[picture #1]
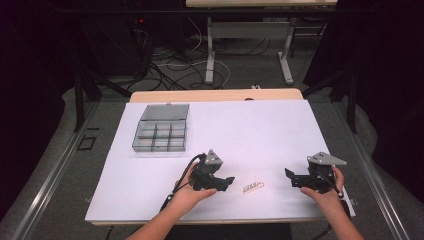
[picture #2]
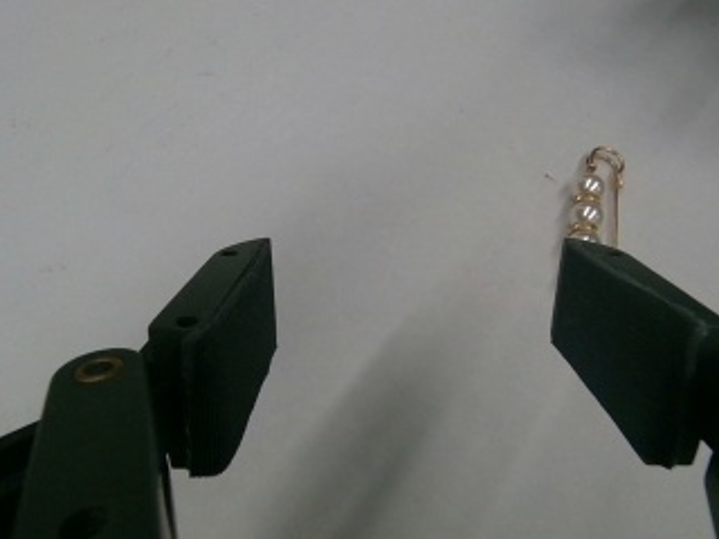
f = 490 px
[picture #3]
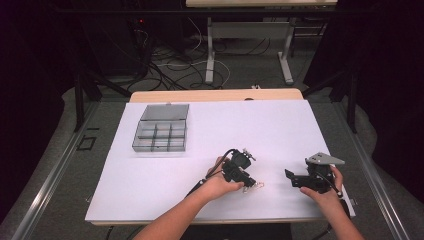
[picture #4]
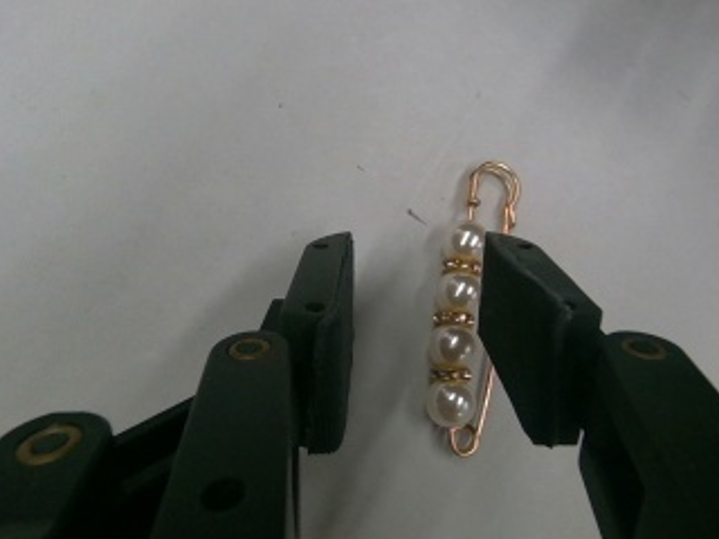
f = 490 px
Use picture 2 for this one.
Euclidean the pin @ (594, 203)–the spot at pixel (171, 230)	14.9 cm
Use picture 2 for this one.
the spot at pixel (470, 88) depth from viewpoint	20.1 cm
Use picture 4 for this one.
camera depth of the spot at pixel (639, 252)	13.9 cm
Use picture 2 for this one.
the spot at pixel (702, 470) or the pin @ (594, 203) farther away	the pin @ (594, 203)
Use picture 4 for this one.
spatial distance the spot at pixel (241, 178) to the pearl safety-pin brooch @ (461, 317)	6.3 cm
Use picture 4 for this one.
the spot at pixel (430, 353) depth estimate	11.9 cm
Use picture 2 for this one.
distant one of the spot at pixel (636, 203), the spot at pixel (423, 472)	the spot at pixel (636, 203)
